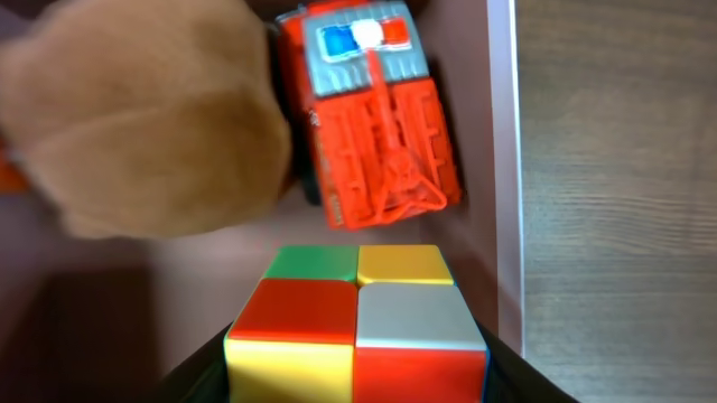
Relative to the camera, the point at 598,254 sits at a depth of 219 millimetres.
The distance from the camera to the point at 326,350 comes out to 67 millimetres.
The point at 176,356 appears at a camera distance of 183 millimetres.
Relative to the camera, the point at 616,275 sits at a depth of 221 millimetres.
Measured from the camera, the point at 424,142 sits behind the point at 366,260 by 25 millimetres.
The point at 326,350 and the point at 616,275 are 226 millimetres apart.
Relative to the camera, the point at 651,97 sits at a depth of 221 millimetres.
